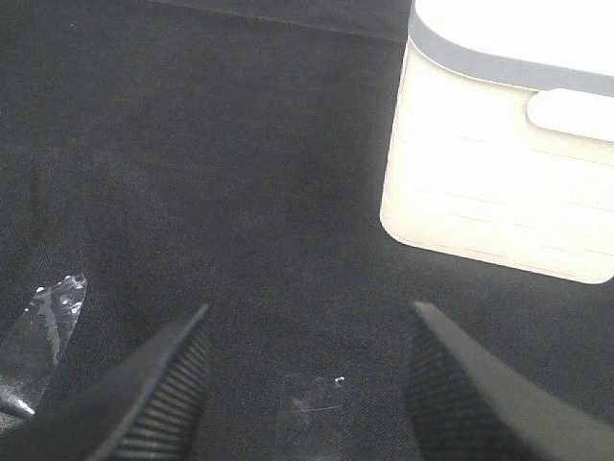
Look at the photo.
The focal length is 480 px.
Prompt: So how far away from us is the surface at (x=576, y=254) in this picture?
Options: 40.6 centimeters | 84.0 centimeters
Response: 40.6 centimeters

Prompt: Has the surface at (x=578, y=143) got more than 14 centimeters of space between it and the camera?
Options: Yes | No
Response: Yes

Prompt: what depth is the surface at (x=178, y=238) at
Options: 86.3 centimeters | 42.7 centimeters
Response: 42.7 centimeters

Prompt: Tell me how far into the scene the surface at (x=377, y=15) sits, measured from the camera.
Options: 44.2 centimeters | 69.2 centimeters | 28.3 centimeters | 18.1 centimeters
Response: 69.2 centimeters

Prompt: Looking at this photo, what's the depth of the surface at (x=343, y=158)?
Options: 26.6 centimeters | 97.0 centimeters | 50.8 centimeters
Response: 50.8 centimeters

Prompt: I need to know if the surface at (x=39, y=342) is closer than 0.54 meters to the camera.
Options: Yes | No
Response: Yes

